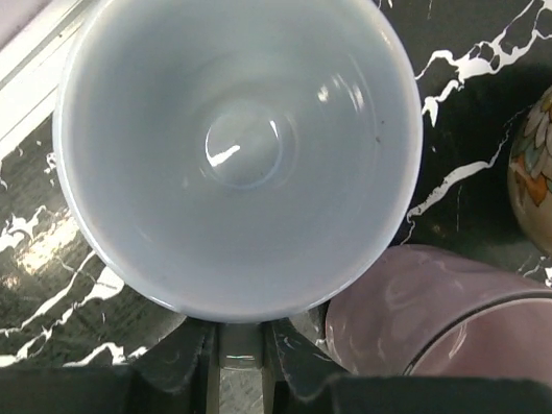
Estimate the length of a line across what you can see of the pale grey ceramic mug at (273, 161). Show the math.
Real size ≈ 8.5 cm
Edges: (58, 161), (418, 161)
Size in pixels = 418 - 58 = 360 px
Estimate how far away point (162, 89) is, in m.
0.11
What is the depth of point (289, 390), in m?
0.07
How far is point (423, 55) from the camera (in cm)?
18.7
